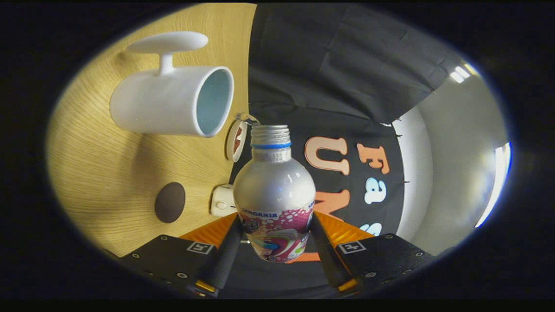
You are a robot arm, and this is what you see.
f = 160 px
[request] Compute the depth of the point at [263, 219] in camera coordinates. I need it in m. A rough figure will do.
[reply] 0.10 m
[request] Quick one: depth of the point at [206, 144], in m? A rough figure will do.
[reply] 0.35 m
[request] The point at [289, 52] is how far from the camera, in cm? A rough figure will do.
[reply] 58 cm
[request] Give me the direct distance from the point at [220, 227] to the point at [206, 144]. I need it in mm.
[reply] 287 mm
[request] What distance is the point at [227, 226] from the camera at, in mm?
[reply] 114 mm
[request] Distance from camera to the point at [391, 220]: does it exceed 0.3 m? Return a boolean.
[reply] true
